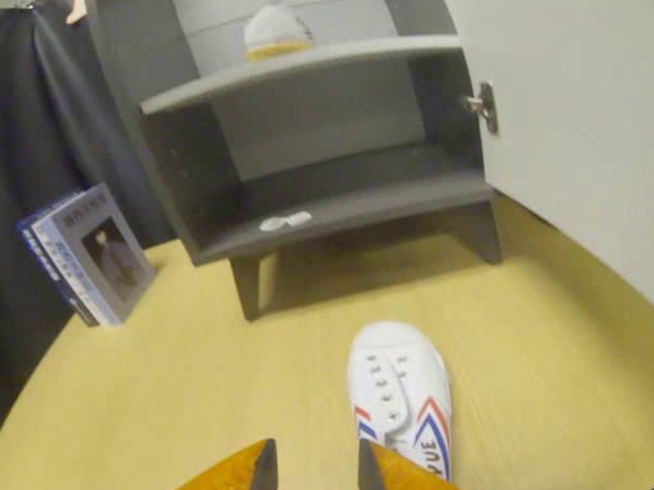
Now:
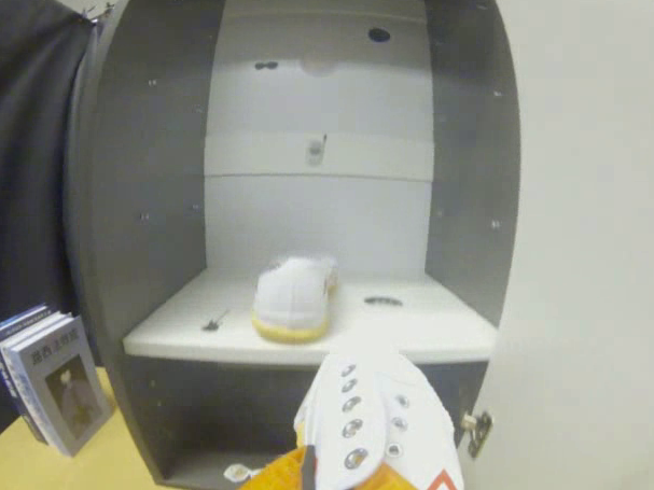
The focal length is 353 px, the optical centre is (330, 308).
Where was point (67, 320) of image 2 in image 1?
[91, 190]
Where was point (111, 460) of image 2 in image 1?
[164, 305]
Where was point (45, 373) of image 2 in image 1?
[81, 235]
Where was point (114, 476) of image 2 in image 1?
[165, 318]
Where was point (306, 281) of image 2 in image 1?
[280, 17]
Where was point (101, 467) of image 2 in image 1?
[152, 317]
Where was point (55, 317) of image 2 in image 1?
[82, 193]
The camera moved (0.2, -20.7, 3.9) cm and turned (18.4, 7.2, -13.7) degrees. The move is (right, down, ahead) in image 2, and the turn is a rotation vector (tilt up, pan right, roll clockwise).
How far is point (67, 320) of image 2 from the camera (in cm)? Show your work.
In image 1: (91, 190)
Lens distortion: too large to triangulate
Estimated depth ≈ 47.3 cm
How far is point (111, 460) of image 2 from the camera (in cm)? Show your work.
In image 1: (164, 305)
Lens distortion: too large to triangulate
Estimated depth ≈ 46.8 cm
